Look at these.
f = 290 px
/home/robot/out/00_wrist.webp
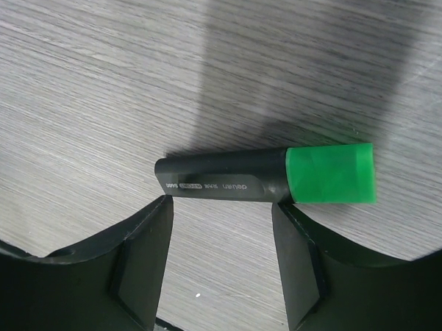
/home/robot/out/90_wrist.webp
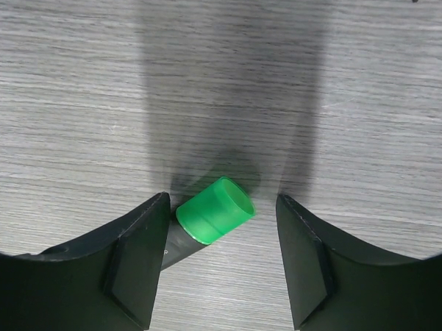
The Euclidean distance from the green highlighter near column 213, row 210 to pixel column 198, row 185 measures 0.8 in.
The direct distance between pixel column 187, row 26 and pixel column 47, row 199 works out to 5.1 in.
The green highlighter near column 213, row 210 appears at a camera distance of 5.4 in.
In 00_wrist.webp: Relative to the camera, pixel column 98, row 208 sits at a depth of 8.7 in.
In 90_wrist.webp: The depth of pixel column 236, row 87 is 4.9 in.
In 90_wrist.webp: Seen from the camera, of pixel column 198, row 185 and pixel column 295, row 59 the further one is pixel column 198, row 185.
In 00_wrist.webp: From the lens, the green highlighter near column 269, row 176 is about 4.8 in away.
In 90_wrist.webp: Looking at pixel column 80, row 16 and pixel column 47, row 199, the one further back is pixel column 47, row 199.
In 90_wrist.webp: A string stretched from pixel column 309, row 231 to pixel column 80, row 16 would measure 4.8 in.
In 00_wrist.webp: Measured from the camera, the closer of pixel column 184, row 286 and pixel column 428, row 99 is pixel column 428, row 99.
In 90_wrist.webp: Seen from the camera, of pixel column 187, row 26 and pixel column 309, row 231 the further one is pixel column 187, row 26.
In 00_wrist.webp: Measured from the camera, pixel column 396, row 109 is 4.0 in away.
